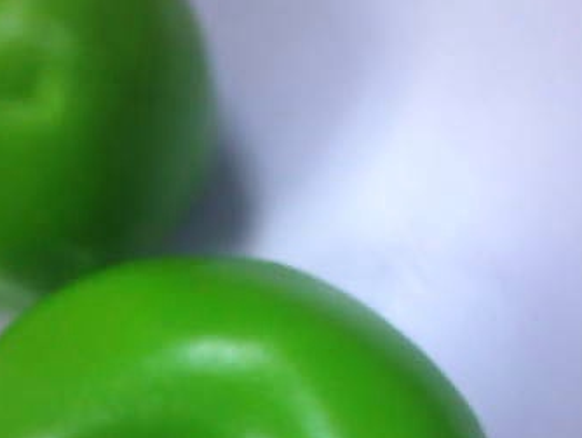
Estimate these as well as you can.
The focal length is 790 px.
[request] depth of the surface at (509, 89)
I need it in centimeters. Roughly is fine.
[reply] 18 cm
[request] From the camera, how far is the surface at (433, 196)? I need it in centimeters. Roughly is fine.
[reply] 17 cm
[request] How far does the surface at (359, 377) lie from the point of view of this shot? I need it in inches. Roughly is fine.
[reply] 4 in
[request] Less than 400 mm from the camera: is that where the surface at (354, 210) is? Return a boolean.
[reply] true
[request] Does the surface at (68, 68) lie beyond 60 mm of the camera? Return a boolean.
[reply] true
